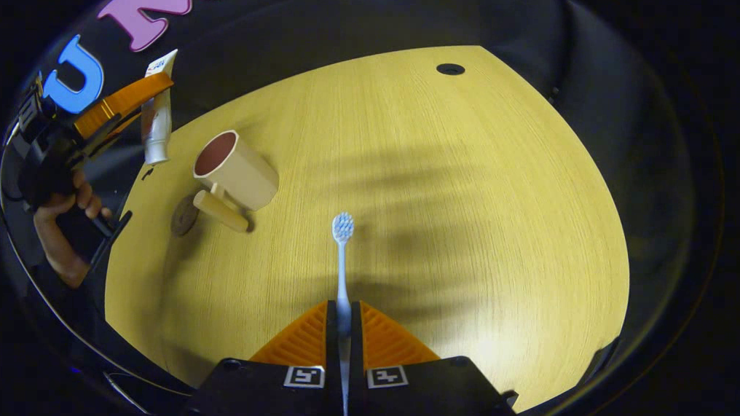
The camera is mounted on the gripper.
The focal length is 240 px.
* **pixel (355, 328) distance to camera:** 4.2 in
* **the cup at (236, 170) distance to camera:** 9.6 in
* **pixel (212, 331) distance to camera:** 9.1 in
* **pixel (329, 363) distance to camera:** 2.9 in
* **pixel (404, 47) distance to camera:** 16.4 in
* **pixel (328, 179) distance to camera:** 11.9 in
